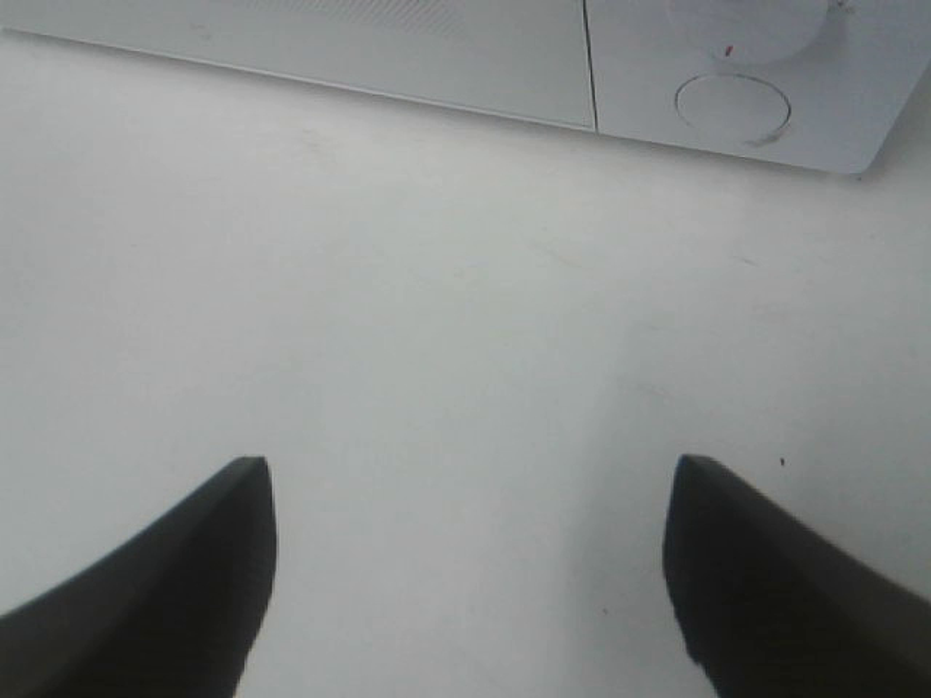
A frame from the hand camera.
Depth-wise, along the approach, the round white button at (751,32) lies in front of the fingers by 3.6 inches.
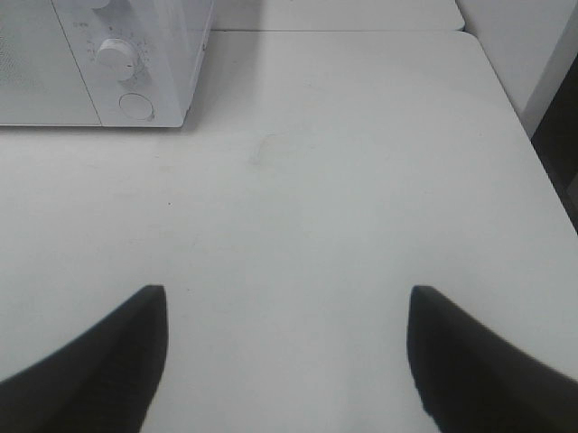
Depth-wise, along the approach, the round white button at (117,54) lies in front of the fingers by 13.9 inches.
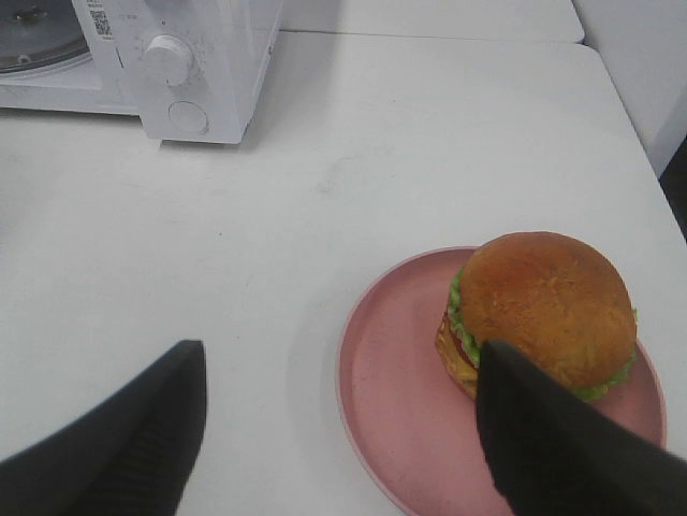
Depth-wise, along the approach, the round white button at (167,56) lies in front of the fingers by 14.0 inches.
